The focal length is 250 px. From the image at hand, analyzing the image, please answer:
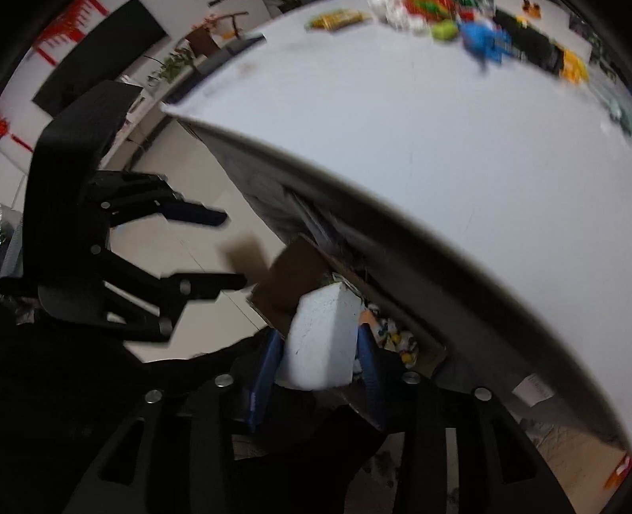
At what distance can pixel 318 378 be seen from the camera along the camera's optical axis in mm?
94

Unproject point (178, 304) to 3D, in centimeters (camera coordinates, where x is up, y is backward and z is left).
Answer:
(-2.5, -12.0, 7.7)

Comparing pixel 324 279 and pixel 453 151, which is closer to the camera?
pixel 453 151

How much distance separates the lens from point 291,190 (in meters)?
0.219

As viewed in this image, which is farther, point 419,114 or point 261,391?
point 419,114

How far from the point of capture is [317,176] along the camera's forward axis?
0.410 feet

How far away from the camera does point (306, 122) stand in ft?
0.440

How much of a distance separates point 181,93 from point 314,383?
35.5cm

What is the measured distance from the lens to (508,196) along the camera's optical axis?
84 millimetres

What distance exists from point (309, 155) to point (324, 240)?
0.351ft

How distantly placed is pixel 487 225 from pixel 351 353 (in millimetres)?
85

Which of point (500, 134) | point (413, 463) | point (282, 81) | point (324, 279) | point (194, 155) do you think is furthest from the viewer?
point (194, 155)

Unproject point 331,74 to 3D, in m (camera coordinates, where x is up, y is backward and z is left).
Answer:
(0.143, -0.150, -0.011)

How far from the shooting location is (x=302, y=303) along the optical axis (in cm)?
13.1

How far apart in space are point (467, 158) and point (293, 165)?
9.3 cm

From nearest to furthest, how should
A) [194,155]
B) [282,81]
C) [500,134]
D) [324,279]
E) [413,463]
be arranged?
1. [413,463]
2. [500,134]
3. [282,81]
4. [324,279]
5. [194,155]

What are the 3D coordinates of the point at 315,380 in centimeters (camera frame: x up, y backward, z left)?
(-5.2, -9.4, 0.0)

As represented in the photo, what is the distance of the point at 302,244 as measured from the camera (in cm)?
53.6

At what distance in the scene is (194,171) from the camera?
1369 mm

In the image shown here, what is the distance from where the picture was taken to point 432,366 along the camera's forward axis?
37.7cm

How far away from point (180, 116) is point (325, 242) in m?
0.217

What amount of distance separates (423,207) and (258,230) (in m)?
0.968

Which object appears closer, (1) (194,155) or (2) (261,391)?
(2) (261,391)
